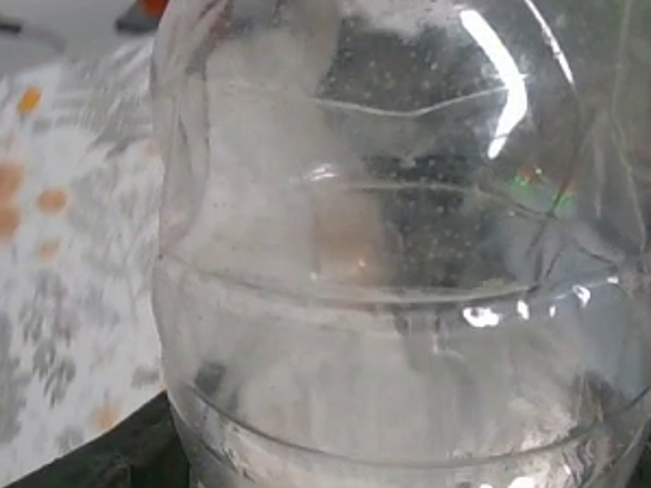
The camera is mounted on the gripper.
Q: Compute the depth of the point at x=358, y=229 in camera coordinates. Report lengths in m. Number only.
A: 0.077
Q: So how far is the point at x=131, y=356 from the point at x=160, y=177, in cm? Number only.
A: 14.9
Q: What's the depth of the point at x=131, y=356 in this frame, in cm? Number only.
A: 53.3
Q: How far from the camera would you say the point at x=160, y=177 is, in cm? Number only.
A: 62.5
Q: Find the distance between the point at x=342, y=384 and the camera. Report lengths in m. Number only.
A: 0.080
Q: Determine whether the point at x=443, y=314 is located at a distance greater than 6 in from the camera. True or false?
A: False.
